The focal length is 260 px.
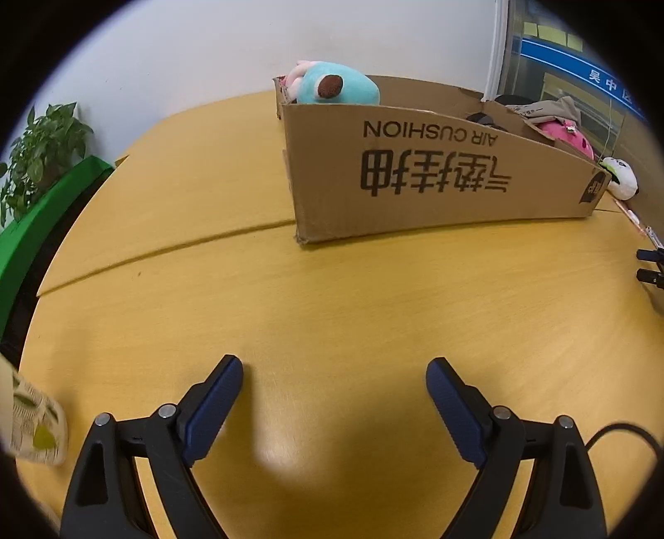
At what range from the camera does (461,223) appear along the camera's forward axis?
201 mm

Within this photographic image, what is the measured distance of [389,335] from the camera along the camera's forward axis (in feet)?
0.453

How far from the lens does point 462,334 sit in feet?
0.450

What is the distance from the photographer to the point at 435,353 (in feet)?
0.429

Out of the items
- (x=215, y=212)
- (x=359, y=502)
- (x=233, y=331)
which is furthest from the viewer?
(x=215, y=212)

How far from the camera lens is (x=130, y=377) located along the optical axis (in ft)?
0.379

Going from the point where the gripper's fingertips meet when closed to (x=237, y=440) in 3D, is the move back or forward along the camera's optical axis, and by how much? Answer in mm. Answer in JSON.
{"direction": "back", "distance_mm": 28}

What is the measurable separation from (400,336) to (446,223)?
118 mm

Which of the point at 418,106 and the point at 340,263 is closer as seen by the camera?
the point at 340,263

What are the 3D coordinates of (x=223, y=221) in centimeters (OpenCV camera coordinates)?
(-9.3, -5.6, 19.8)

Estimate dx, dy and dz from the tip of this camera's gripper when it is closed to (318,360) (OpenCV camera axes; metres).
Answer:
(-0.007, 0.004, -0.001)

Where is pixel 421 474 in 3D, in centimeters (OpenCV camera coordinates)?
(4.2, 8.9, 9.1)

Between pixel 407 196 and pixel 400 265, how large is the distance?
53 millimetres

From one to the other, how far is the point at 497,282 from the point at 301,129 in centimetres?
16.7

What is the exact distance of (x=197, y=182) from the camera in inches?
9.64

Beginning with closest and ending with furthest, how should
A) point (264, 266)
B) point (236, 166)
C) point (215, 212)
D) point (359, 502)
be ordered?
point (359, 502), point (264, 266), point (215, 212), point (236, 166)

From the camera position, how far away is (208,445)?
0.072 metres

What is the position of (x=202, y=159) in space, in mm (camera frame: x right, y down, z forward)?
(-180, -175, 286)

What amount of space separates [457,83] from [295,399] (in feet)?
3.976

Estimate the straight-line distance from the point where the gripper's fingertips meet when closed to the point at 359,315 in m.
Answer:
0.029

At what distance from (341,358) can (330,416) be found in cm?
3.1

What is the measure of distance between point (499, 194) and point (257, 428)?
254mm

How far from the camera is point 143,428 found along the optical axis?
6.1cm

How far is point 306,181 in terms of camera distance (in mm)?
148

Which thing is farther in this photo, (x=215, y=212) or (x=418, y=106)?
(x=418, y=106)

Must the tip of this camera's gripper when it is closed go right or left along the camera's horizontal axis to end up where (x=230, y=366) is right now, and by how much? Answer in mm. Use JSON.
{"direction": "left", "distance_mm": 46}
